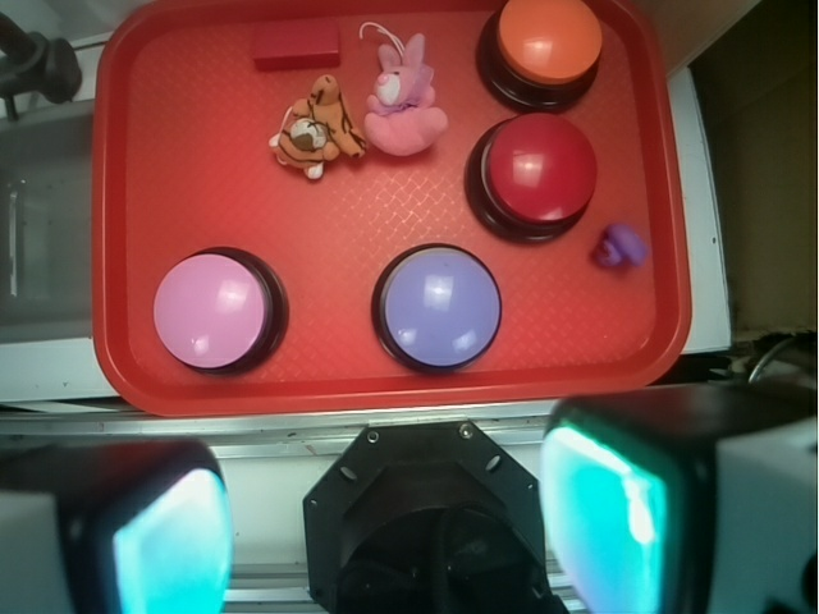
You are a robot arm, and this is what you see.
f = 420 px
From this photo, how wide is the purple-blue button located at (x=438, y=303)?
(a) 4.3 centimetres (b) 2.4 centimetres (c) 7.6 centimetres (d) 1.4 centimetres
c
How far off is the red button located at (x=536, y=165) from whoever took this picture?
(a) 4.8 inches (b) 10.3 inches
b
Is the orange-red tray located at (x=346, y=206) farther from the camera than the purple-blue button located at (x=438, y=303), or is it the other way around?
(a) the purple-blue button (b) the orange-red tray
b
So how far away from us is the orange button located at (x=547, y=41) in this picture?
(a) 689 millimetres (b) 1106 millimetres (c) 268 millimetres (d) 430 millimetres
c
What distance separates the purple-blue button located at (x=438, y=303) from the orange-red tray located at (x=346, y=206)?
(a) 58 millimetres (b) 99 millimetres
b
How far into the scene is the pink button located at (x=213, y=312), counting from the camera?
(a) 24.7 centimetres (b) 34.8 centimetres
a
